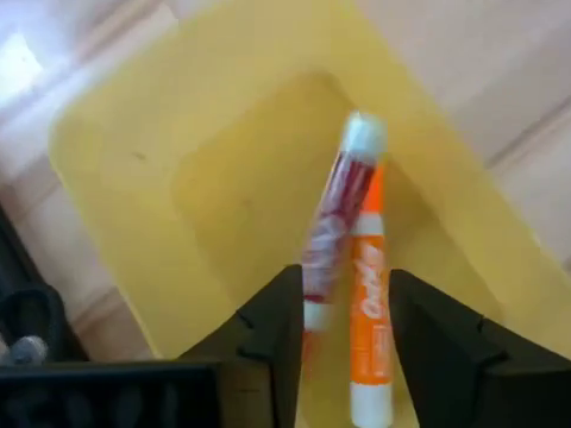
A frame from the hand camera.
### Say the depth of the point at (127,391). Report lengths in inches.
1.4 in

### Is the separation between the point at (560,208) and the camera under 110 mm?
no

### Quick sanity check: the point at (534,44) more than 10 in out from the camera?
no

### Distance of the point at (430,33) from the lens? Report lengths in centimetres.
20.1 cm

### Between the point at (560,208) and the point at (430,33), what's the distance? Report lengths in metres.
0.113 m

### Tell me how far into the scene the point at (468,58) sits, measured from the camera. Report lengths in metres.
0.195 m

